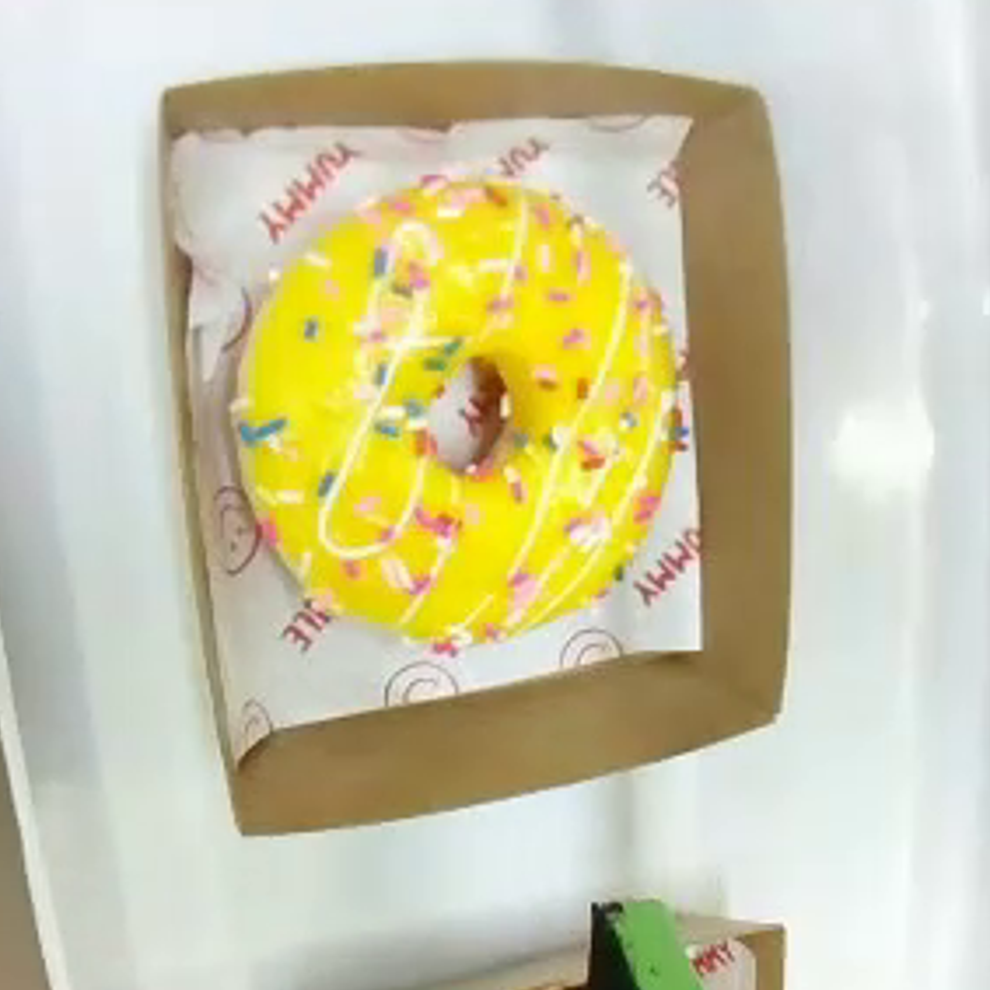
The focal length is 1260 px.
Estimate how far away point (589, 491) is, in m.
0.244
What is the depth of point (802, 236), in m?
0.294
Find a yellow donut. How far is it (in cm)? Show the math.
Position in the image: (453, 274)
Endpoints: (397, 632), (518, 187)
Apparent size = √((518 - 397)² + (632 - 187)²) = 461 px
Real size ≈ 8.9 cm
Depth = focal length × real size / apparent size = 1260 × 8.9 / 461 = 24.3 cm
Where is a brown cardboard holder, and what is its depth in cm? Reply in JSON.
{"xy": [453, 753], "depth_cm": 26.3}
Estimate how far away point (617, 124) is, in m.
0.259
